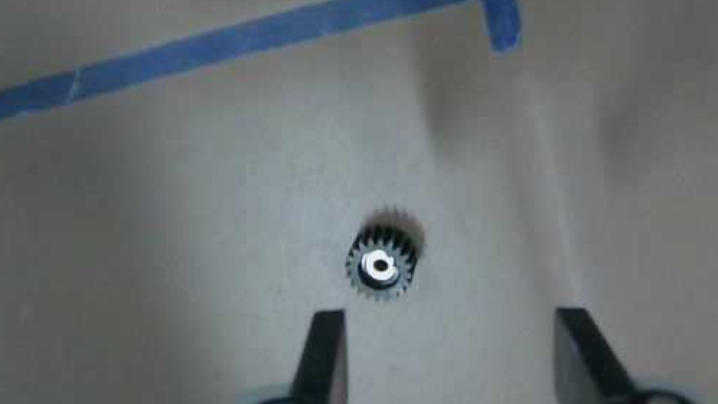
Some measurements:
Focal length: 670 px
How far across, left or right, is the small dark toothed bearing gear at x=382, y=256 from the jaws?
1.7 centimeters left
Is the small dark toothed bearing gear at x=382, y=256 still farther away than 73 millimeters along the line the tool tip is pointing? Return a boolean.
false
